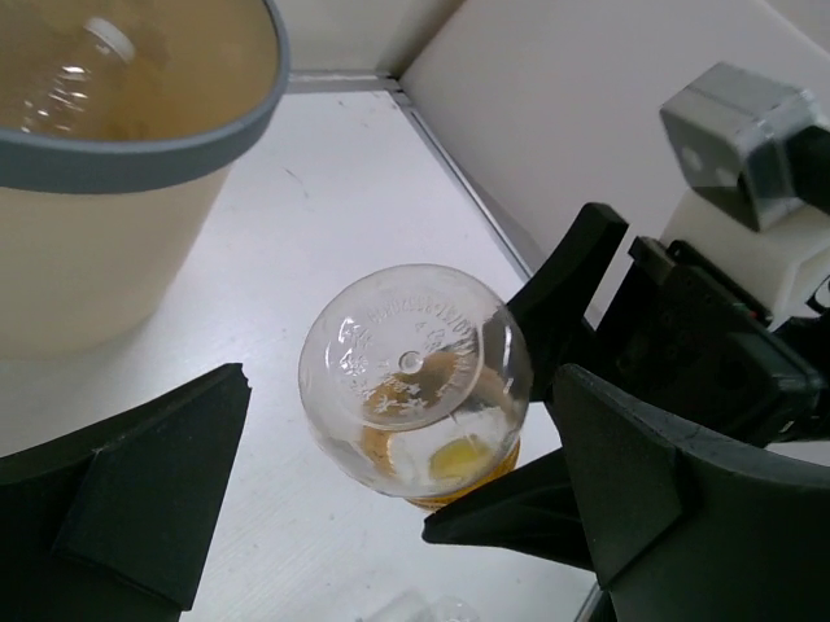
1. What is the lateral distance, with direction, from the gripper tips to the bin at (142, 158)?
[a] right by 10.7cm [b] left by 10.7cm
[b] left by 10.7cm
2. What's the camera depth reading for the bin at (142, 158)?
[a] 92.8cm [b] 20.6cm [c] 43.7cm [d] 9.7cm
[b] 20.6cm
